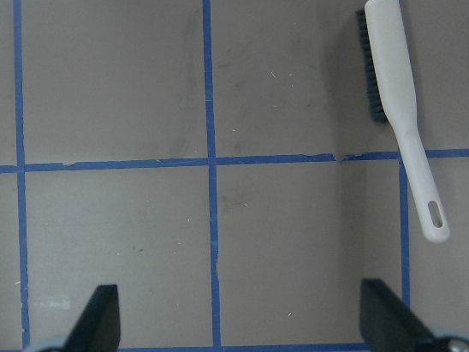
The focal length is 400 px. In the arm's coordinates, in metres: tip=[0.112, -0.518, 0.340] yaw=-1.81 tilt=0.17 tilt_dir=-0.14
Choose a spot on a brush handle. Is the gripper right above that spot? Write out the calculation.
Brush handle: at (430, 210)
Where the gripper would land: (224, 211)
Offset right in the picture ~ 0.215 m
Offset up in the picture ~ 0.006 m
Picture right, in the arm's axes = (cos(yaw), sin(yaw)) = (cos(-1.81), sin(-1.81)) = (-0.237, -0.972)
Picture up, in the arm's axes = (-sin(yaw), cos(yaw)) = (0.972, -0.237)
Move = offset right * picture right + offset up * picture up = 0.215 * (-0.237, -0.972) + 0.006 * (0.972, -0.237) = (-0.045, -0.210) m
Goal = tip + move = (0.112, -0.518) + (-0.045, -0.210) = (0.067, -0.728) m
Distance to move = sqrt((-0.045)**2 + (-0.210)**2) = 0.215 m
Lined up (within 0.02 m)? 0.215 >= 0.02, so no
